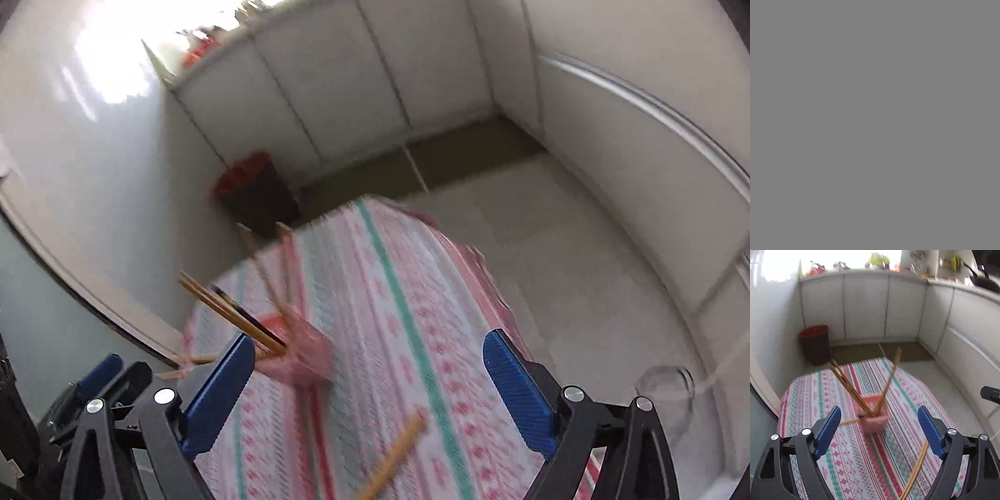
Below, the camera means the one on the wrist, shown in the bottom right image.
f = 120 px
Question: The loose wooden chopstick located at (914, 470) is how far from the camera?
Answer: Roughly 0.237m from the viewpoint.

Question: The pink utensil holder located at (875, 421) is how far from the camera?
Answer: Roughly 0.265m from the viewpoint.

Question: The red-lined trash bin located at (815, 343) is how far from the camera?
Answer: Roughly 0.835m from the viewpoint.

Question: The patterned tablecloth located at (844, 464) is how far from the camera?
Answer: Roughly 0.250m from the viewpoint.

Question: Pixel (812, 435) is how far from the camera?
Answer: Roughly 0.069m from the viewpoint.

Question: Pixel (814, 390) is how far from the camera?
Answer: Roughly 0.438m from the viewpoint.

